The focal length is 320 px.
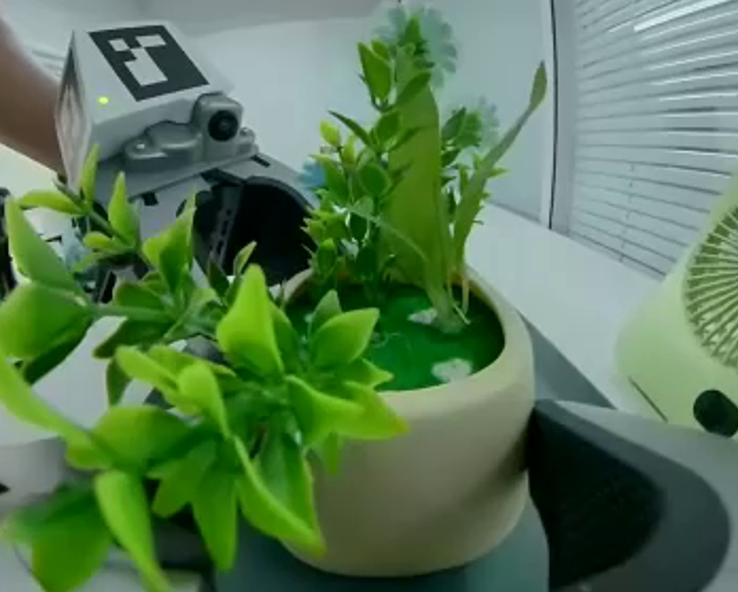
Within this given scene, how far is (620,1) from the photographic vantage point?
216 mm

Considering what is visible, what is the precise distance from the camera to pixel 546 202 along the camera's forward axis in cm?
48.9

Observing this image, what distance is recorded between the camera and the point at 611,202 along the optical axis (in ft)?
1.192

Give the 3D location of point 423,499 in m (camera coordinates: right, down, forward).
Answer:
(0.016, 0.064, 0.094)

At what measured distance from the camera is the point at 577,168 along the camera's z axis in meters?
0.418

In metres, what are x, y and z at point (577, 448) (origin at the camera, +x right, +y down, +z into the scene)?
(0.057, 0.045, 0.078)

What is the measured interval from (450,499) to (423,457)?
0.073 feet

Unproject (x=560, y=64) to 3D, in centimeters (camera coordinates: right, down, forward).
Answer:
(29.7, -35.4, 36.8)

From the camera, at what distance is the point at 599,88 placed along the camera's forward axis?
0.316 m

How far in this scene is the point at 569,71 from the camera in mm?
360

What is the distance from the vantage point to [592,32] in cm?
28.6

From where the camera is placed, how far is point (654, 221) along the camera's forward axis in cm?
29.3

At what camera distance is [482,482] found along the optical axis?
9.6cm
